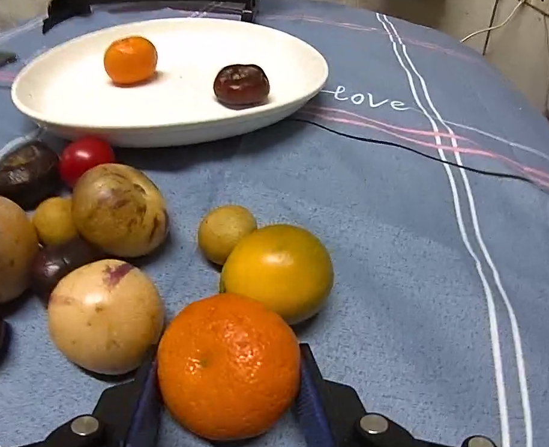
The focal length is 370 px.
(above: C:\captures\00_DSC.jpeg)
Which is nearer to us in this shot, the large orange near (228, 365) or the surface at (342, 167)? the large orange near (228, 365)
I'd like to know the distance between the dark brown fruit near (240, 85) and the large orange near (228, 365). approx. 21.2 centimetres
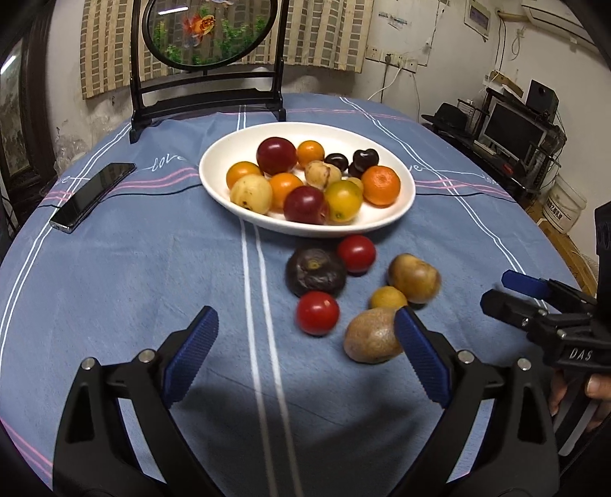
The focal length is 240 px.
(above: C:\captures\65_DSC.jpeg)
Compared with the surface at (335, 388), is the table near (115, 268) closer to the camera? nope
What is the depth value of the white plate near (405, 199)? approx. 23.6 centimetres
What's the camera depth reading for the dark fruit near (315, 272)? approx. 16.4 centimetres
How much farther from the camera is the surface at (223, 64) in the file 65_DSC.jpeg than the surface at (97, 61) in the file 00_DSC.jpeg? 7.5 centimetres
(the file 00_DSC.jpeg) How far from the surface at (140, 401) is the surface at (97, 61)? approx. 34.3 centimetres
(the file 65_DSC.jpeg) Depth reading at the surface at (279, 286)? approx. 17.6 centimetres
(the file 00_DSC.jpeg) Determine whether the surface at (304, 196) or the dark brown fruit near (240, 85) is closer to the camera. the surface at (304, 196)
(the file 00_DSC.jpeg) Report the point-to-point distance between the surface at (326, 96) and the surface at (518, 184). approx. 17.3 centimetres
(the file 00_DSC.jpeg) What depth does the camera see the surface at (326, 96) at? approx. 30.1 centimetres
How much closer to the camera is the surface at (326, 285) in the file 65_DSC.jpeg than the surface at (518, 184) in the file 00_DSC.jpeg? 7.8 centimetres
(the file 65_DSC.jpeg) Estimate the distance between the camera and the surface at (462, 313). approx. 16.6 centimetres
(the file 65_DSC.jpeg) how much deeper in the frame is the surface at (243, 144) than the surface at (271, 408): approx. 19.4 centimetres
